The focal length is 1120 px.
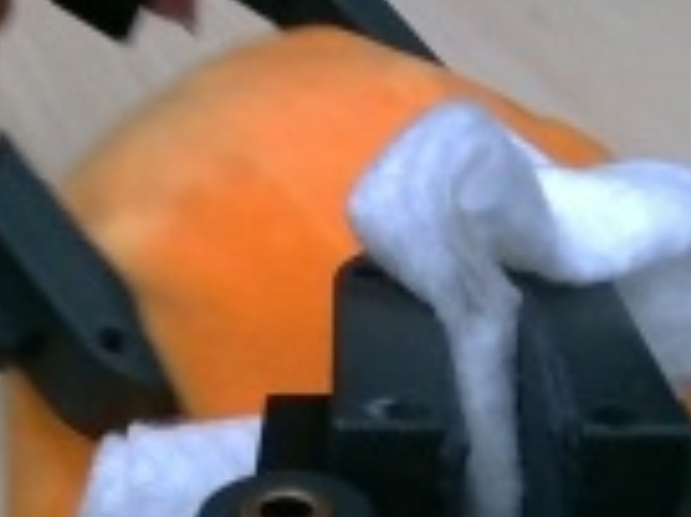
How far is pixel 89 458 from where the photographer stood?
0.382 feet

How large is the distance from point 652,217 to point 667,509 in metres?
0.031

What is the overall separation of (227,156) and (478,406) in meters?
0.048

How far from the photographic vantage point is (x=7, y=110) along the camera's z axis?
15.13 inches

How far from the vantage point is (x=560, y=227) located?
0.305ft

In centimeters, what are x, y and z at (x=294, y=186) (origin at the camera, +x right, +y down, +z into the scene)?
(-0.5, -0.8, 11.7)

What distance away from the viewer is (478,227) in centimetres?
8.9

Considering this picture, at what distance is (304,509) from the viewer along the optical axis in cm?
7.0

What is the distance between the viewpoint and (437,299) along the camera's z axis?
0.296ft

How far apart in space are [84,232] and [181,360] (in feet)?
0.063

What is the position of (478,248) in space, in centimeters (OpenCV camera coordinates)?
(1.1, -0.1, 9.0)

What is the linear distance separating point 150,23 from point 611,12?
18.1cm

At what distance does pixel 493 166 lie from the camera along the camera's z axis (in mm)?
89

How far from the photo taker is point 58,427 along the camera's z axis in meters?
0.121

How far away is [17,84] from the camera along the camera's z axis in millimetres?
394

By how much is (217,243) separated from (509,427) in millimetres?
42

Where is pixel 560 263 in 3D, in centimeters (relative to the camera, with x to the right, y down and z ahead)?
(1.8, 0.0, 9.3)
